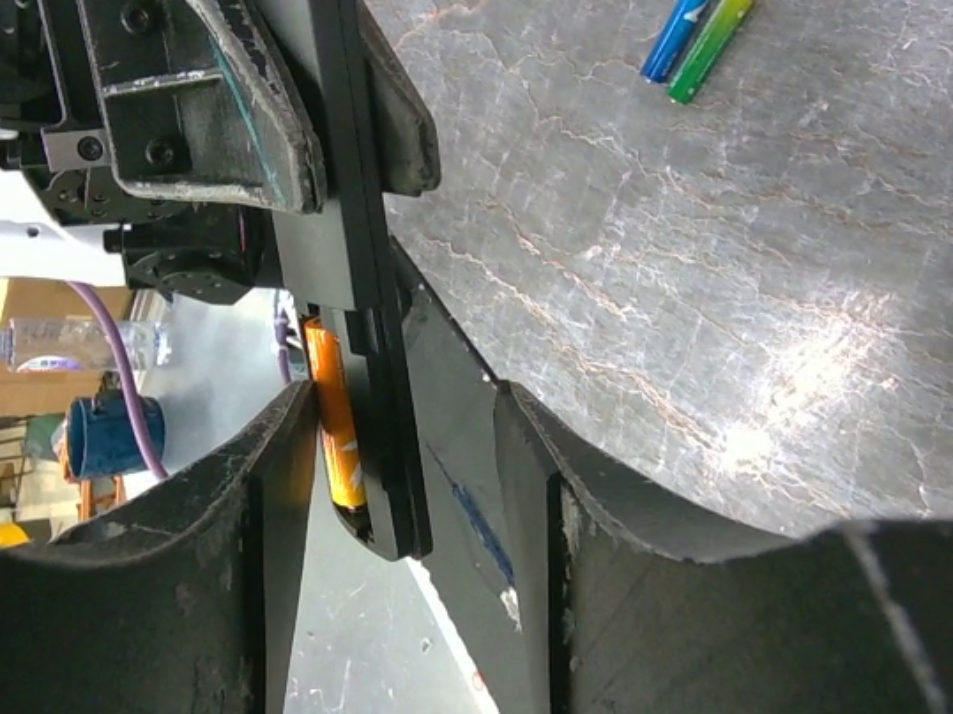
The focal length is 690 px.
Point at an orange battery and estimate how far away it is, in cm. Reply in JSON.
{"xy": [324, 352], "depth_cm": 14.0}
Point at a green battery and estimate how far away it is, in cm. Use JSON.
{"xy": [722, 25], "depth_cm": 25.6}
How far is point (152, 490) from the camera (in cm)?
8.8
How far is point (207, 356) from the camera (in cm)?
67.6
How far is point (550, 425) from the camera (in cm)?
11.4
